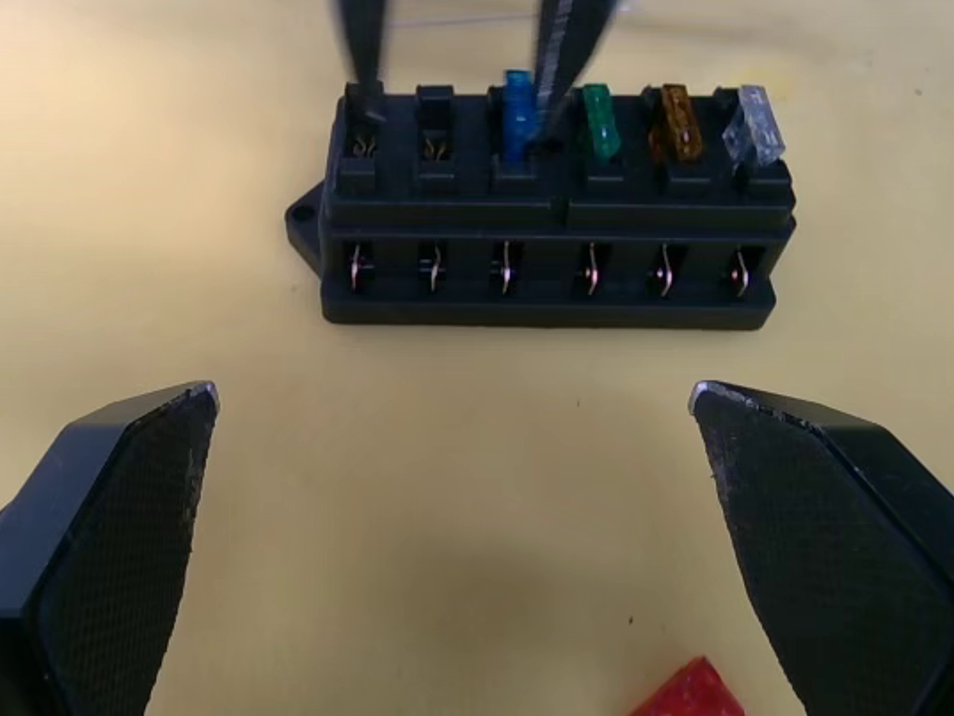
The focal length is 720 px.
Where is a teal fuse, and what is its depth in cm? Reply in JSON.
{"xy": [596, 95], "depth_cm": 15.0}
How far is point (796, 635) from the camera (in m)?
0.078
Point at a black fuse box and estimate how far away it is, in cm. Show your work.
Location: (421, 228)
Edges: (295, 202), (791, 210)
Size in the image = √((791 − 295)² + (210 − 202)²) = 496 px
True size ≈ 11.0 cm
Depth = focal length × true size / size in the image = 720 × 11.0 / 496 = 16.0 cm
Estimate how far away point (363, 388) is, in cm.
15.4
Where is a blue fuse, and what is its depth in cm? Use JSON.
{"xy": [521, 119], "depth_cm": 14.7}
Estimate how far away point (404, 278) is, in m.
0.161
